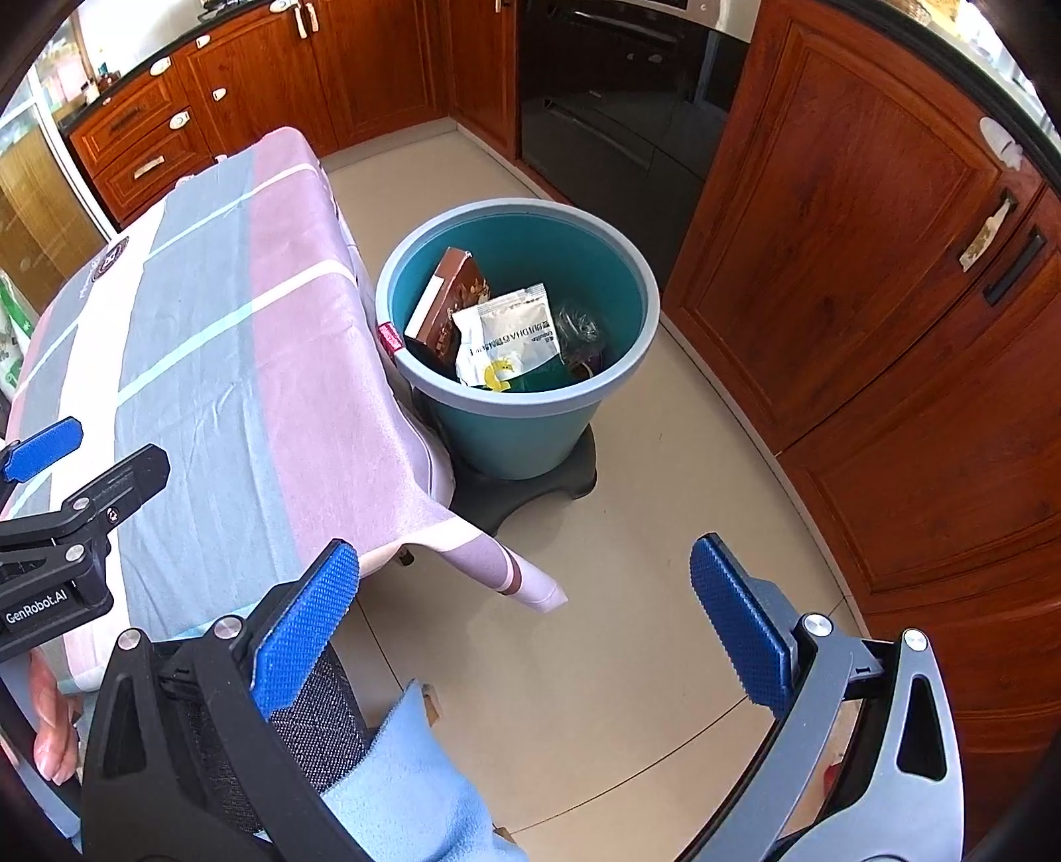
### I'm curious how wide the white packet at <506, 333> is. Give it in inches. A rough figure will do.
I'd put it at 4 in.

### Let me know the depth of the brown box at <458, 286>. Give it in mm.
358 mm or so.

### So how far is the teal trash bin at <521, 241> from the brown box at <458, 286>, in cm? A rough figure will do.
That's roughly 9 cm.

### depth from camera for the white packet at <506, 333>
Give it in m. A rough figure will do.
The depth is 0.37 m.

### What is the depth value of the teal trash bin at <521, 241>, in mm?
Around 390 mm.

